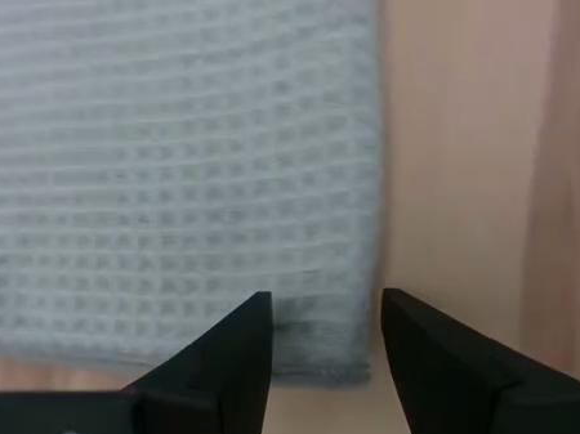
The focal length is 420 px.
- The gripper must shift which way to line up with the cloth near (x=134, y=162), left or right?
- Left
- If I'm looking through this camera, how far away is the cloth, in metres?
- 0.132 meters
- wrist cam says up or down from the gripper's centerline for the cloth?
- Up
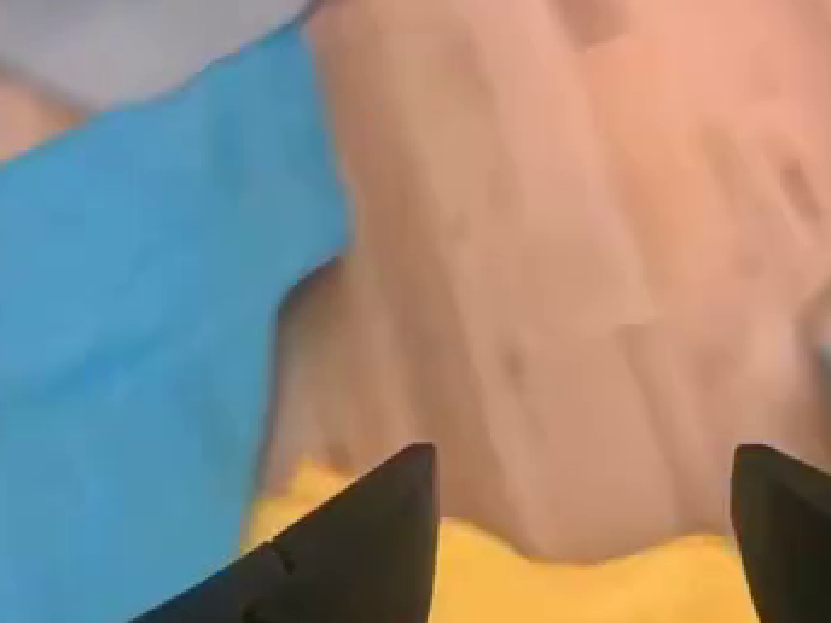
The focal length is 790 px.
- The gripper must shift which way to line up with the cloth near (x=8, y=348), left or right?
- Left
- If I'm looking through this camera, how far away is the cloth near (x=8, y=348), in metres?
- 0.437 meters
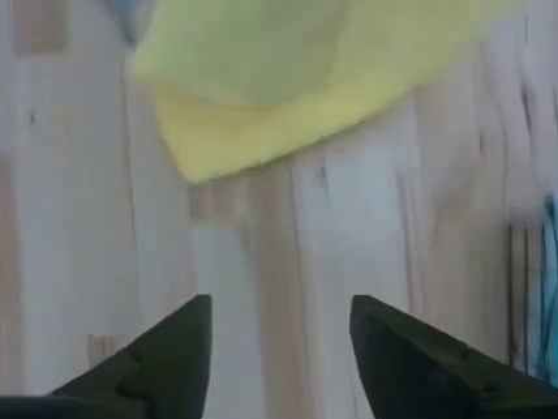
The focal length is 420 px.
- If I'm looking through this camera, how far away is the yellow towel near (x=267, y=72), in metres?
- 0.320 meters
